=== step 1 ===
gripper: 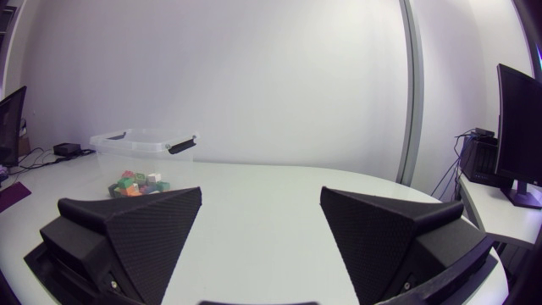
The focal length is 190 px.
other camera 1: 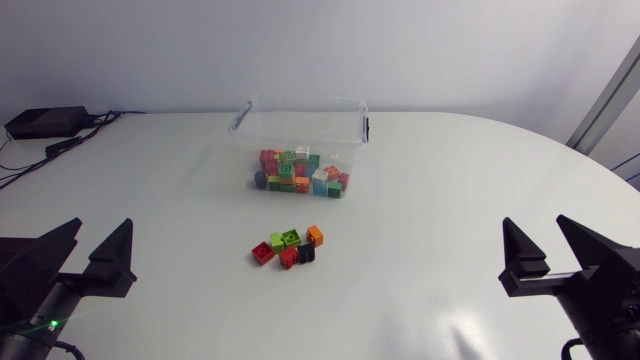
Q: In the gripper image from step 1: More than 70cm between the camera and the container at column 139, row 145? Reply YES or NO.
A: NO
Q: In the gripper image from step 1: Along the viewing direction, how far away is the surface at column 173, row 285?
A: ~20.3cm
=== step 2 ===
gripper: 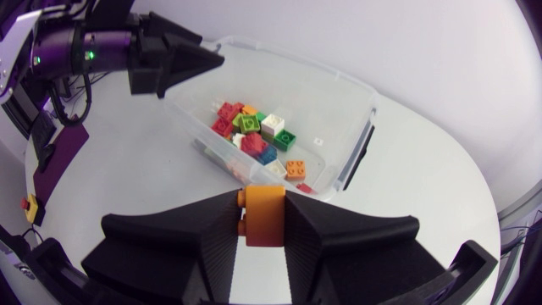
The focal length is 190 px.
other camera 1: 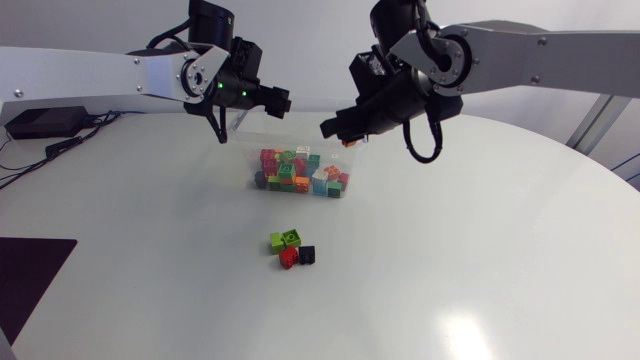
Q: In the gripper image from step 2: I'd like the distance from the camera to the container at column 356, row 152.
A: ~17.5cm
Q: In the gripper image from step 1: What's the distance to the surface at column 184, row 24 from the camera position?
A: ~68.8cm
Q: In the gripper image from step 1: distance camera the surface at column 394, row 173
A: ~82.1cm
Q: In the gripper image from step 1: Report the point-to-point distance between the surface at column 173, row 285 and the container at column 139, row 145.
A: ~26.2cm
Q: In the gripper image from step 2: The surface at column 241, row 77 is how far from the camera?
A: ~35.8cm
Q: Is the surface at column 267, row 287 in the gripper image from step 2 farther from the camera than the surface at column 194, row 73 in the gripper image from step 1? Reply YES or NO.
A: NO
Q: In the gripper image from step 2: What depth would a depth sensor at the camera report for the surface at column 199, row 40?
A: ~21.6cm
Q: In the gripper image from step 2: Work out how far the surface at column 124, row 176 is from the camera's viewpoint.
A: ~34.3cm
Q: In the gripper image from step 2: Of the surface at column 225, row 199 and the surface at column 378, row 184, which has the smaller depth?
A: the surface at column 225, row 199
